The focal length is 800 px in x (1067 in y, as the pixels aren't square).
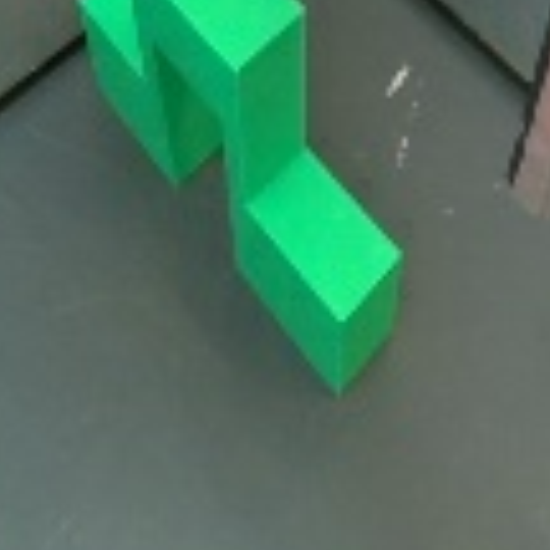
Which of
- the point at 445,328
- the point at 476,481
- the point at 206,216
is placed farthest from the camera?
the point at 206,216

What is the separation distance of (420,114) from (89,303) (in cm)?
15.9

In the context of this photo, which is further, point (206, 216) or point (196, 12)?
point (206, 216)

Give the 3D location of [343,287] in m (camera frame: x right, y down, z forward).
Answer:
(0.024, 0.003, 0.278)

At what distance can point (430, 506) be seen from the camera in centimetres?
29.4

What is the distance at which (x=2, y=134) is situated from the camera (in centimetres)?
36.5

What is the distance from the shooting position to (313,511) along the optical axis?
0.29 meters

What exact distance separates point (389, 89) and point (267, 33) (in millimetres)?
131

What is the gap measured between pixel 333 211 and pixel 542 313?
0.318 feet

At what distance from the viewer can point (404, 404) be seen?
309mm

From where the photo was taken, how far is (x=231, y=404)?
1.023 ft

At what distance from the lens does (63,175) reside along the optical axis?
355mm

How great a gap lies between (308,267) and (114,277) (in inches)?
3.68

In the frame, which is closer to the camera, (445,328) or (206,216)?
(445,328)

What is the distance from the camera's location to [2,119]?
369mm

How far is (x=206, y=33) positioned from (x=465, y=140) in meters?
0.15

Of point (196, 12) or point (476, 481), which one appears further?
point (476, 481)

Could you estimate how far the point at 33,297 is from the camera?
0.33 m

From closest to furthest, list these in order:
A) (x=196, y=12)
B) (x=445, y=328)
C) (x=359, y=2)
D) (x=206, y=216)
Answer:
(x=196, y=12)
(x=445, y=328)
(x=206, y=216)
(x=359, y=2)

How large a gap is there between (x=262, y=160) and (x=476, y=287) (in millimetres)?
103

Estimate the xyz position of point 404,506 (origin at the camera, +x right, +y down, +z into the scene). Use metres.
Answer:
(0.047, 0.062, 0.295)

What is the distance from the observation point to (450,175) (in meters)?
0.35

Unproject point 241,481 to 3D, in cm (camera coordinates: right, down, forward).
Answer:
(-1.2, 5.5, 30.0)
